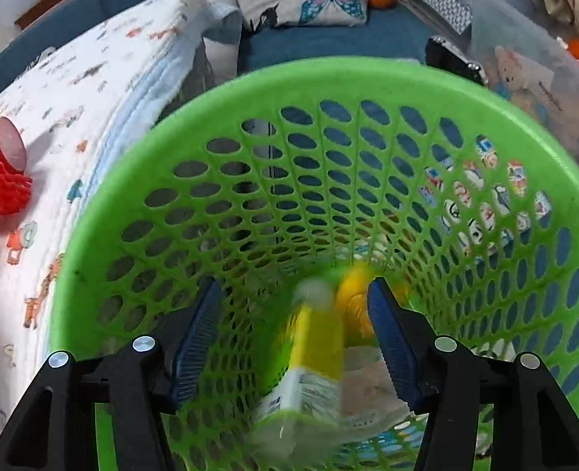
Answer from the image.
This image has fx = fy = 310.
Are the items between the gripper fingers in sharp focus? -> No, they're blurry
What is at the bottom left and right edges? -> Black gripper fingers
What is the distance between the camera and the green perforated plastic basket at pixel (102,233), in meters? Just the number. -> 0.134
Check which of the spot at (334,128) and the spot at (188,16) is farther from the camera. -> spot at (188,16)
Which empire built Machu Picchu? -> The Inca Empire built Machu Picchu.
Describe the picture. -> A black two-fingered gripper reaches into a green perforated basket holding a blurry yellow and white bottle-like item and an orange item.
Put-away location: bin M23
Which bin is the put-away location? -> M23
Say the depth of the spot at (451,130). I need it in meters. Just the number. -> 0.150
